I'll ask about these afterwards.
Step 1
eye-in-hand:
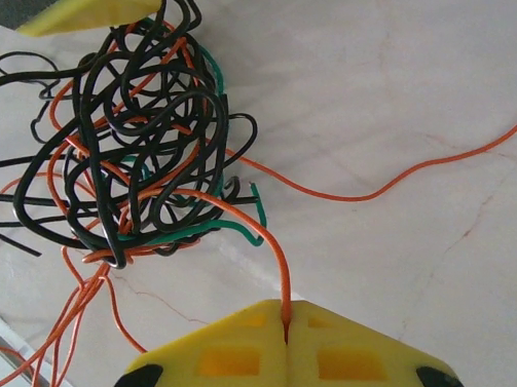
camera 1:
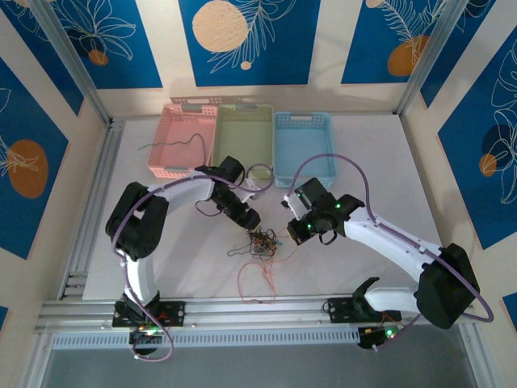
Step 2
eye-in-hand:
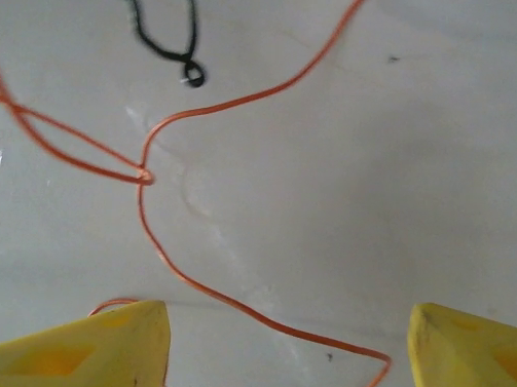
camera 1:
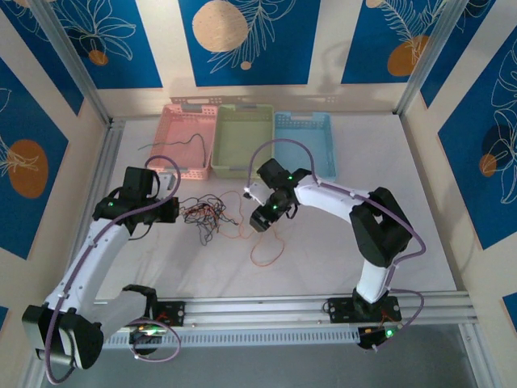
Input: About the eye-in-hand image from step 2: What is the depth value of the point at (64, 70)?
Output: Maybe 16.4 cm.
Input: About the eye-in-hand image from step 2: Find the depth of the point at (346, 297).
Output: Roughly 14.1 cm.
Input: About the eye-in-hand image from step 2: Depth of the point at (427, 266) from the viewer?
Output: The depth is 13.0 cm.
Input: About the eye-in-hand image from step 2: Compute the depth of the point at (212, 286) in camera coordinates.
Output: Roughly 15.7 cm.
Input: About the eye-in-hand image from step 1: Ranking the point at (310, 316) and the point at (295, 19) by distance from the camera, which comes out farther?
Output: Farther: the point at (295, 19)
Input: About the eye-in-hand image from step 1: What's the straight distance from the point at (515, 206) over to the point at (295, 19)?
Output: 12.1 cm or so.
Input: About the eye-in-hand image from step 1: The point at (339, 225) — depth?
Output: I'd estimate 17.8 cm.
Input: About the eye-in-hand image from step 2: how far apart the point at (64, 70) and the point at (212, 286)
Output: The distance is about 10.5 cm.
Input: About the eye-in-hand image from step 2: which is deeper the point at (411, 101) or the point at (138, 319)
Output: The point at (411, 101) is further.
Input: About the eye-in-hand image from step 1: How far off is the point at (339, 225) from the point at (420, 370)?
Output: Roughly 11.6 cm.
